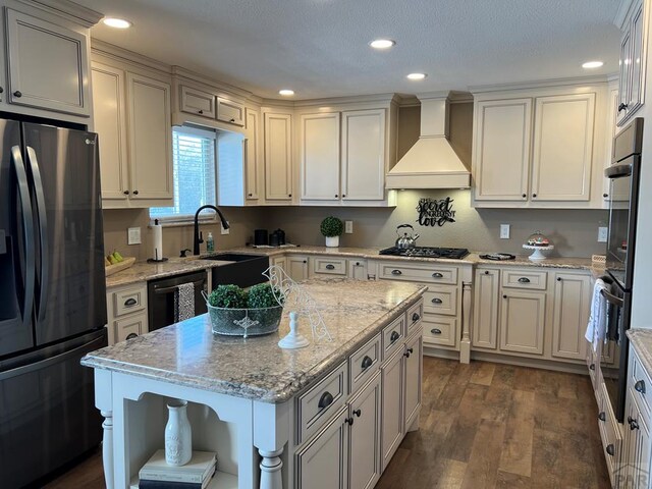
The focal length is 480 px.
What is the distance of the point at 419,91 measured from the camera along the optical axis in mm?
4418

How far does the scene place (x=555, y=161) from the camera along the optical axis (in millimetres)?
4035

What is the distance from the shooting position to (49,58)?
95.6 inches

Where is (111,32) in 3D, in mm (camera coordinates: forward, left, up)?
(2918, 1302, 1290)

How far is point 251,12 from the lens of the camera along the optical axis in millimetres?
2596

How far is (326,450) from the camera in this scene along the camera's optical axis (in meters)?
1.66

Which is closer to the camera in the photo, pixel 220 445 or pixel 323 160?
pixel 220 445

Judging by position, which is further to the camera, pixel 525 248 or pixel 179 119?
pixel 525 248

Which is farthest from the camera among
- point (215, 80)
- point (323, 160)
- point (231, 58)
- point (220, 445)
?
point (323, 160)

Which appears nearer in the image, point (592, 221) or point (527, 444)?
point (527, 444)

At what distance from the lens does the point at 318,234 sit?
5348mm

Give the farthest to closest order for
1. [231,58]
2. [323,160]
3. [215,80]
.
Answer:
[323,160], [215,80], [231,58]

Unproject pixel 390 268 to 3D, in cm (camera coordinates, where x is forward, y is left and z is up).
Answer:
(436, -59, -22)

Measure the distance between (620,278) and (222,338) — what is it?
5.77ft

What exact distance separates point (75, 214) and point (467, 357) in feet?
10.7

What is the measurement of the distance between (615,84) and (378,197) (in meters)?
2.15

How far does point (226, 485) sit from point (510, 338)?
3.17 metres

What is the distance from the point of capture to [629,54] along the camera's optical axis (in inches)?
95.7

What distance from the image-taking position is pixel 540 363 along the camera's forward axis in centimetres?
407

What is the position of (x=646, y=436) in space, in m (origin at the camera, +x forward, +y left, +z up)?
(1.60, -1.07, -0.64)

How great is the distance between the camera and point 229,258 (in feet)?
14.6

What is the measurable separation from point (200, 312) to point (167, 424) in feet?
6.97

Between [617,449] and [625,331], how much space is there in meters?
0.53
